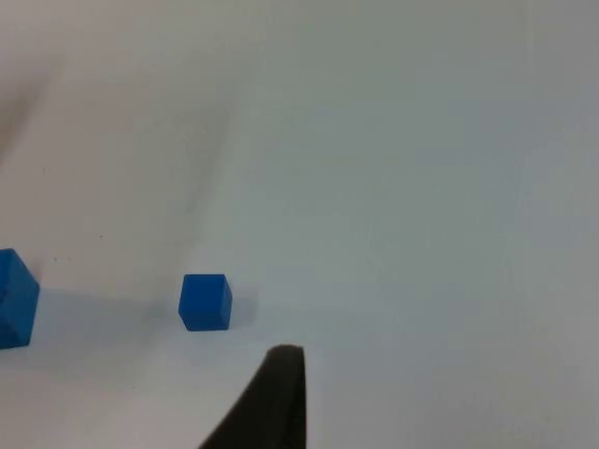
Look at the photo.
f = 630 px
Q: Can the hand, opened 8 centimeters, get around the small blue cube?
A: yes
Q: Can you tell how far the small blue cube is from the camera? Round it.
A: 39 centimeters
